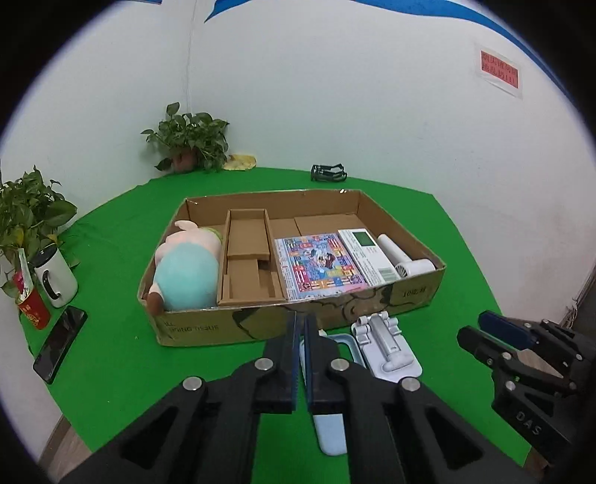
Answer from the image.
Depth difference? the point at (246, 128) vs. the green panel near (364, 239). Roughly is fine. 659mm
Depth difference? the point at (259, 153) vs. the green table near (111, 260). Roughly is fine. 724mm
Depth difference? the narrow cardboard insert near (249, 260) vs. the pale blue phone case near (328, 432). Roughly is fine. 182mm
Depth difference? the point at (154, 191) vs. the plush toy near (186, 268). Roughly is fine. 599mm
Depth difference? the small white hand fan near (402, 260) vs. the cardboard box near (209, 328). Roughly is fine. 120mm
